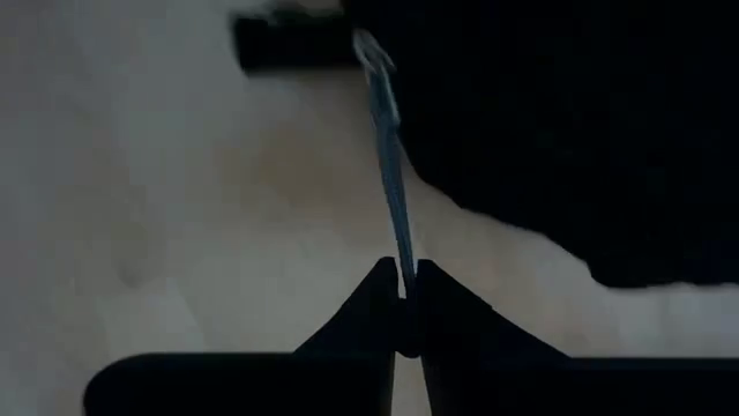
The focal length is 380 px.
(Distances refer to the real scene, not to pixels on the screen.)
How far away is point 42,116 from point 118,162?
35 millimetres

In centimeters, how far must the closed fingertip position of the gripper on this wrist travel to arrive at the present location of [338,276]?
10.8

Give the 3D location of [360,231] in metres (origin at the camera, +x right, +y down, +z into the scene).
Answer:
(-0.007, 0.012, 0.209)

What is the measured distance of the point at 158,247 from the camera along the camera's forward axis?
0.618 ft

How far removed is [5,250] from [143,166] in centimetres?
7.3

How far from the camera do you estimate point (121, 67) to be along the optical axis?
171 mm

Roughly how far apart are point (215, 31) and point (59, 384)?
192mm

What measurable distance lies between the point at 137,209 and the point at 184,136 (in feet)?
0.139

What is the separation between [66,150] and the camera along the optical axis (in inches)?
6.77

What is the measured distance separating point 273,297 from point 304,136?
0.088m

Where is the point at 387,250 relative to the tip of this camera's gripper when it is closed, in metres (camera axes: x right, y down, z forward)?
(-0.003, 0.004, 0.105)

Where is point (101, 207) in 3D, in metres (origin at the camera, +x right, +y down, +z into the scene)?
(-0.131, -0.001, 0.179)

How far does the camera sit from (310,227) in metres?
0.203

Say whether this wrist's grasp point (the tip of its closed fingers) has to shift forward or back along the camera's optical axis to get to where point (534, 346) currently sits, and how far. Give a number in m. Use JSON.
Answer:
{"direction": "back", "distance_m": 0.048}

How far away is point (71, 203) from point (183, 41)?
0.306 ft

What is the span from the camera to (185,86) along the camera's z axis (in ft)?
0.584

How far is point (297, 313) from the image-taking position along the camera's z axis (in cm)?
20.9

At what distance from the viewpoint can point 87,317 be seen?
18.6 cm

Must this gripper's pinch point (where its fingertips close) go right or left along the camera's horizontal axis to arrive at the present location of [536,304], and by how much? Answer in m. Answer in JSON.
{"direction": "right", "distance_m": 0.094}

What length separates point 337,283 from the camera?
0.211m

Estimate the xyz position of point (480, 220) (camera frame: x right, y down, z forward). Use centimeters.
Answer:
(6.3, 0.6, 22.3)

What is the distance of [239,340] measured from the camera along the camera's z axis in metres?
0.205
